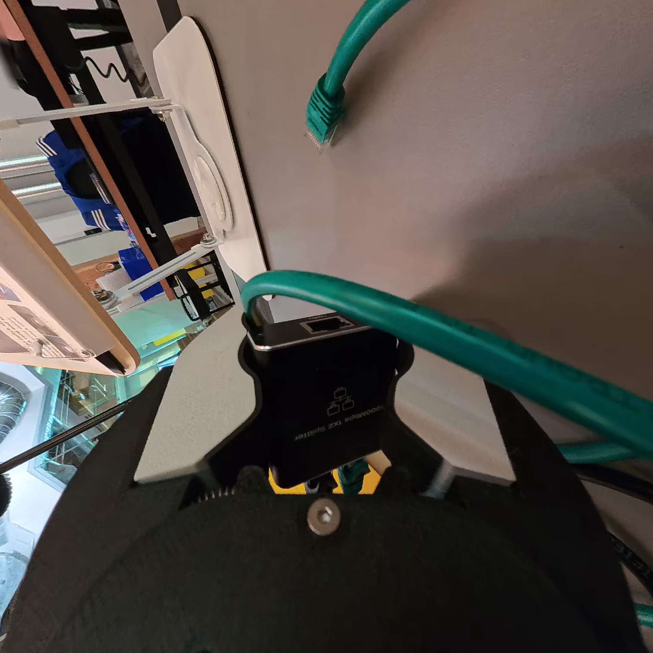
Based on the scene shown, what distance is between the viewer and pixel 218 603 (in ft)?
0.130

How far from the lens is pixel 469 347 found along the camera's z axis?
0.148 ft

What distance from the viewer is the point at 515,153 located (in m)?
0.078

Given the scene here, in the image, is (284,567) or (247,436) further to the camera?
(247,436)

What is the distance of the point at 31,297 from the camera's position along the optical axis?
20.4 centimetres

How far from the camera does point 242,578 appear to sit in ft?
0.138

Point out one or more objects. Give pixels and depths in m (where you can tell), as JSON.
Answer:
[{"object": "black switch", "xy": [328, 396], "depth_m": 0.097}, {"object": "grey table", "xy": [477, 159], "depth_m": 0.086}, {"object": "loose green plug", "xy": [323, 113], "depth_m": 0.107}, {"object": "green ethernet cord", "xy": [459, 339]}]

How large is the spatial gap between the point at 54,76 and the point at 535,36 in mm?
1506

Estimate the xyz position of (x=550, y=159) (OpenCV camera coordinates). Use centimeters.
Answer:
(5.9, -4.4, 7.2)

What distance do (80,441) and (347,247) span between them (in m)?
5.378

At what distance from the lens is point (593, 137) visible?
64 millimetres

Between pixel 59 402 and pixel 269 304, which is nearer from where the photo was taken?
pixel 269 304

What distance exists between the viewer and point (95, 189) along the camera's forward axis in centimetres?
164.0

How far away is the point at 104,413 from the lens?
4.816 feet

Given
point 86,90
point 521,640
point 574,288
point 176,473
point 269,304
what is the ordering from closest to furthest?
point 521,640, point 176,473, point 574,288, point 269,304, point 86,90

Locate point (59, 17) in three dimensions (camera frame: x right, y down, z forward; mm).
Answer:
(-905, -1047, 928)

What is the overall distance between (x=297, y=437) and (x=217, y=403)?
3.5cm

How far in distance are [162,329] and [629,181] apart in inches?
199.57
